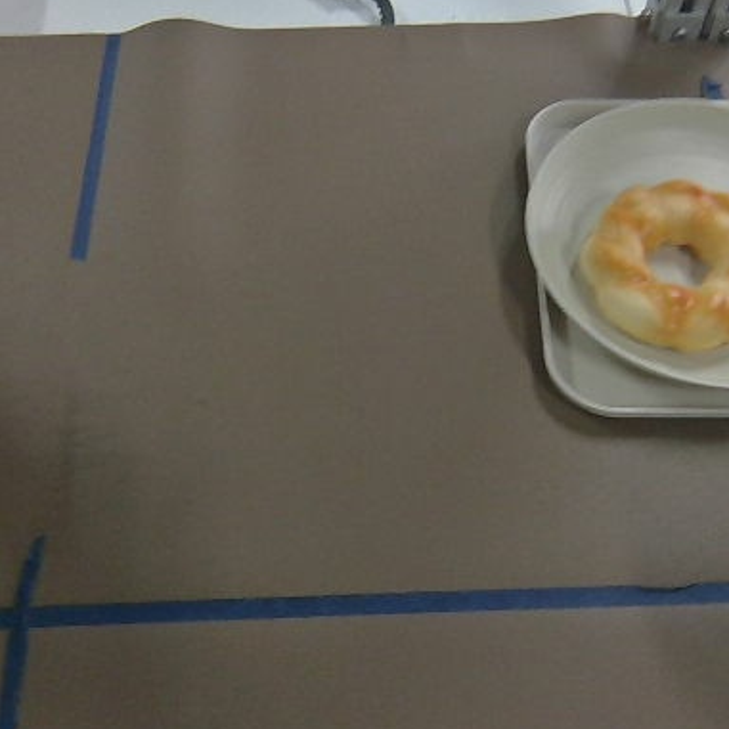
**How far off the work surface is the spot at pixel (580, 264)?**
About 0.0 centimeters

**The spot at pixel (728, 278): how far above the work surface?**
About 1.6 centimeters

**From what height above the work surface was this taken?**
About 41.5 centimeters

